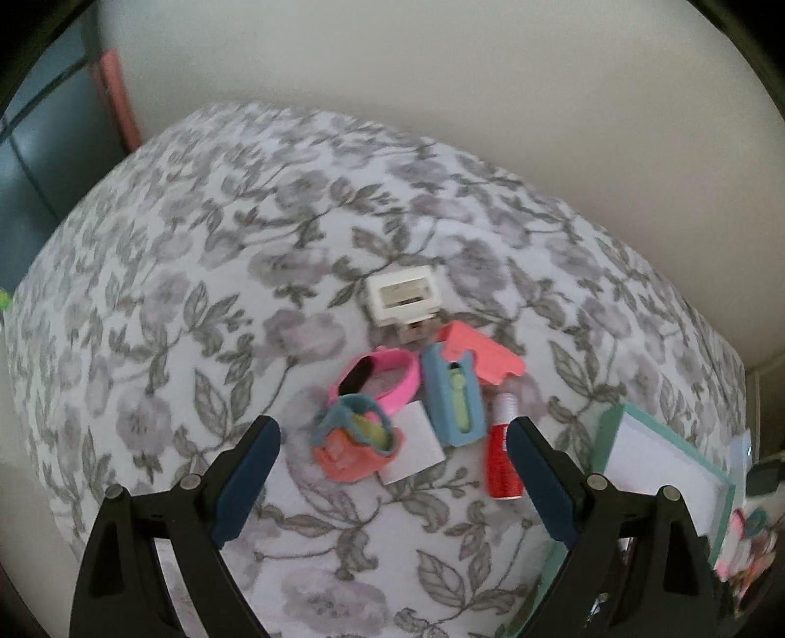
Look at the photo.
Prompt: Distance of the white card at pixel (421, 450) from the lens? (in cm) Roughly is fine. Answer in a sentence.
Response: The depth of the white card at pixel (421, 450) is 17 centimetres.

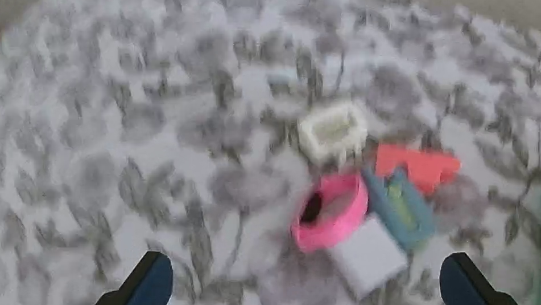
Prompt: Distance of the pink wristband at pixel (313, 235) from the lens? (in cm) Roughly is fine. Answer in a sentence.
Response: The depth of the pink wristband at pixel (313, 235) is 23 centimetres.

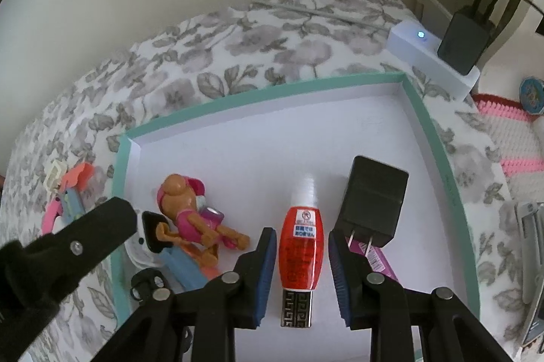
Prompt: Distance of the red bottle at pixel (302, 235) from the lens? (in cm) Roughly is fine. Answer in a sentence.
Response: The depth of the red bottle at pixel (302, 235) is 13 centimetres.

